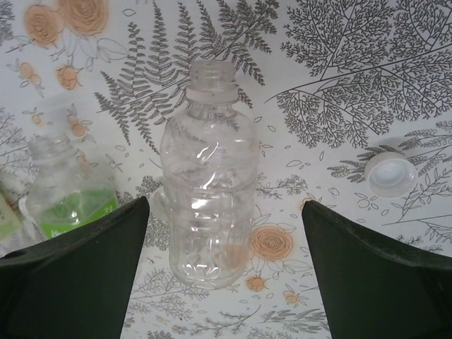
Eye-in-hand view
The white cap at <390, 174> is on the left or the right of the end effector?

Right

